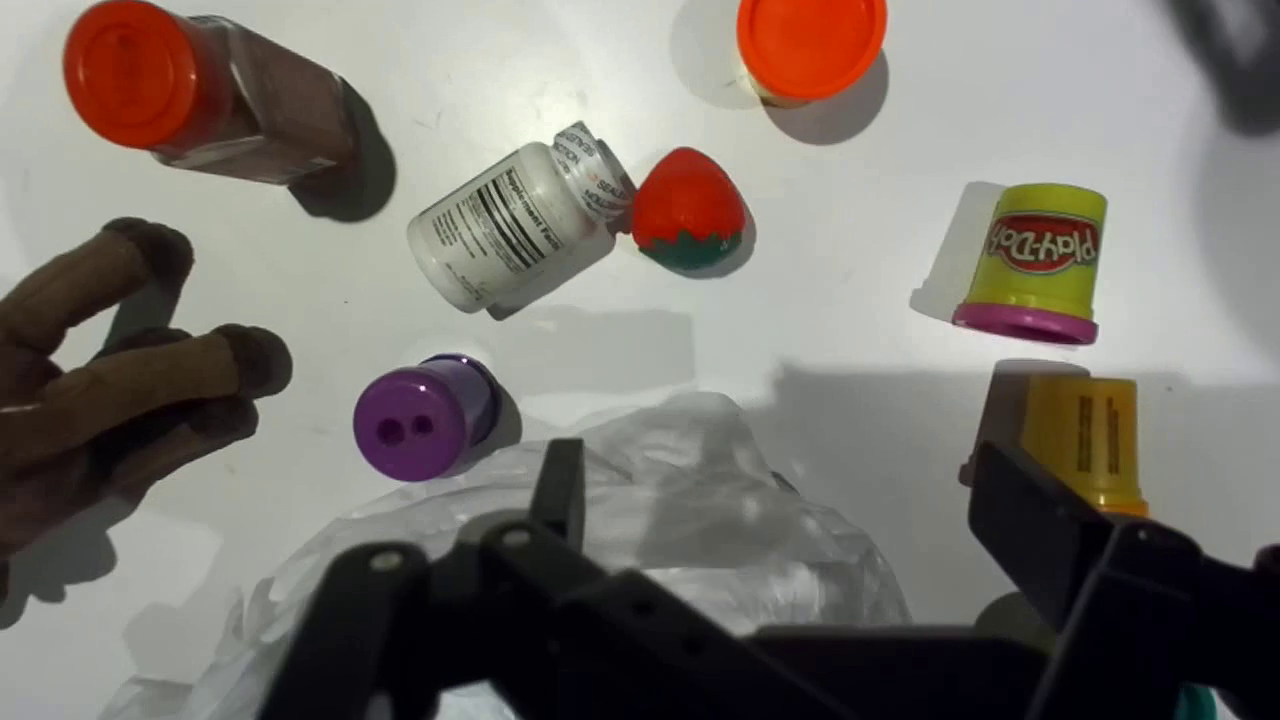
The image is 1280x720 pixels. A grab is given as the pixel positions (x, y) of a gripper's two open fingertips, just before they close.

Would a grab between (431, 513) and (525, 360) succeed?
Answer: No

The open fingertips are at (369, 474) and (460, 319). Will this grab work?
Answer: Yes

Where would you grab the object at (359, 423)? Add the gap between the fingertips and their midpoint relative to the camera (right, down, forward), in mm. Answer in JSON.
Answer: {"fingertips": [[349, 421], [524, 410]], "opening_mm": 77, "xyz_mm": [-88, 22, 312]}

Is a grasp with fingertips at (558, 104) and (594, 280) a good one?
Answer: Yes

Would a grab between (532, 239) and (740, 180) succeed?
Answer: No

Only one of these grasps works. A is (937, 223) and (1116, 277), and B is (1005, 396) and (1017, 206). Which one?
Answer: A

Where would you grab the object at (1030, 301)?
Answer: [[1013, 353], [1037, 159]]

